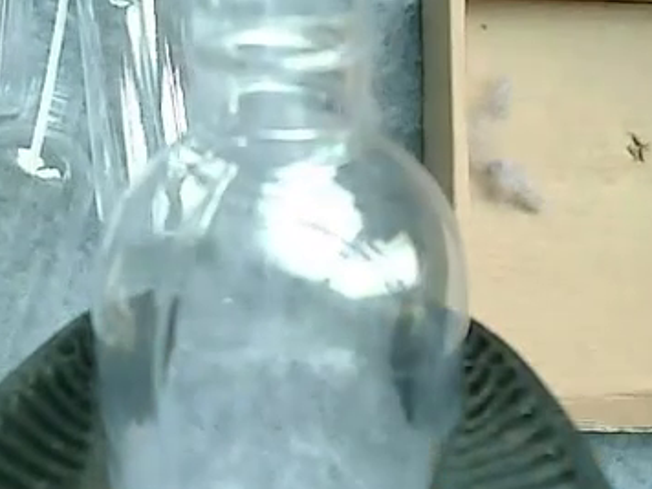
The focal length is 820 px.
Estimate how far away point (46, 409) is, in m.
0.100
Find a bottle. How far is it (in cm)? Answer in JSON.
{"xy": [129, 6], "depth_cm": 29.7}
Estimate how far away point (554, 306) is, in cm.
29.8
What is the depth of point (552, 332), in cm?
29.7
